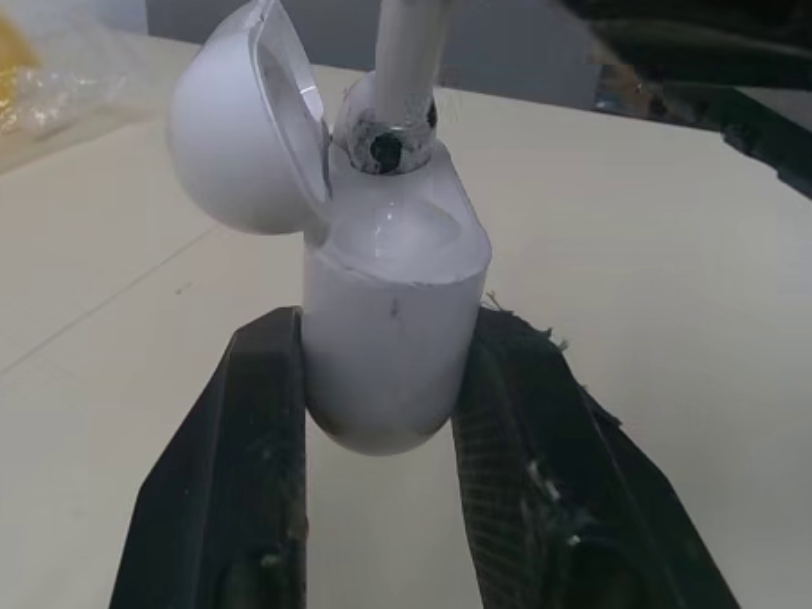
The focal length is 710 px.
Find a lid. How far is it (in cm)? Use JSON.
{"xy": [248, 139], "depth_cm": 6.5}
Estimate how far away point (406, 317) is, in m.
0.072
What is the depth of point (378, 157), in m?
0.072
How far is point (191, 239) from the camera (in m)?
0.372
